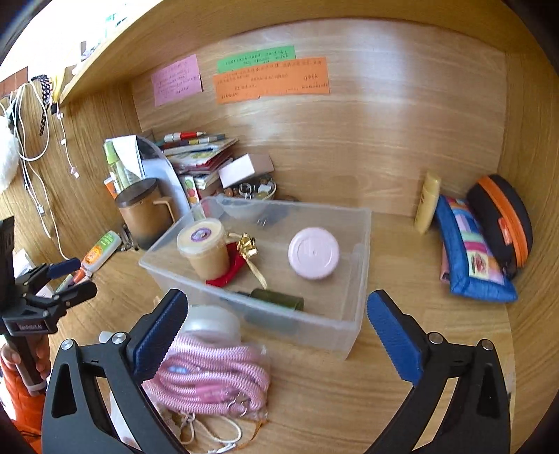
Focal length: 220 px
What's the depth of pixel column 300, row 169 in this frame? Approximately 0.381 metres.
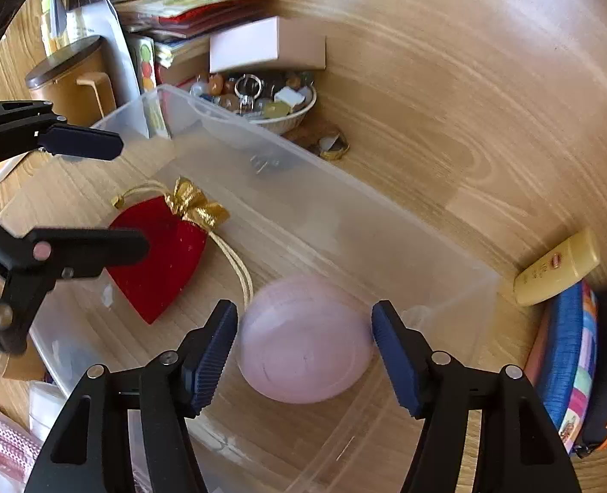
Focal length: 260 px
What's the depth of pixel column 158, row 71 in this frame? Approximately 0.159 metres.
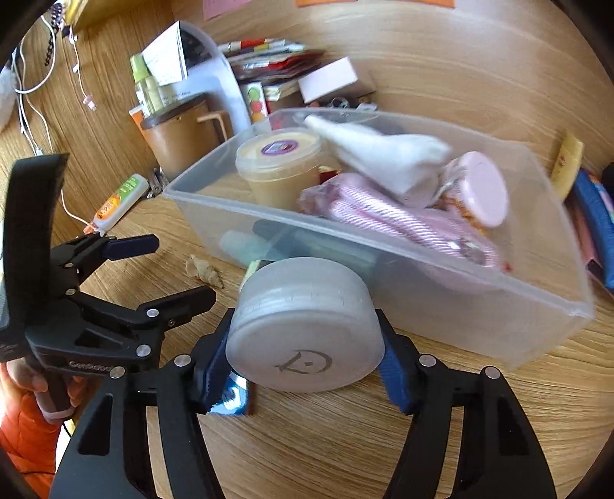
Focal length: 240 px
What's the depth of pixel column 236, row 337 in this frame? Approximately 0.082 metres.
